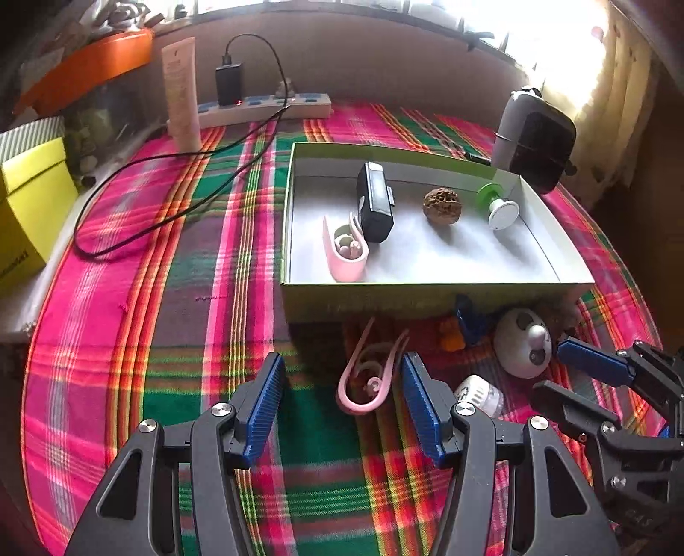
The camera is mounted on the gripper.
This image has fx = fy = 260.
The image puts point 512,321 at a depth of 5.2 inches.
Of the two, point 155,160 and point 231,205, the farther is point 155,160.
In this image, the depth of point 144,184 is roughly 8.1 inches.
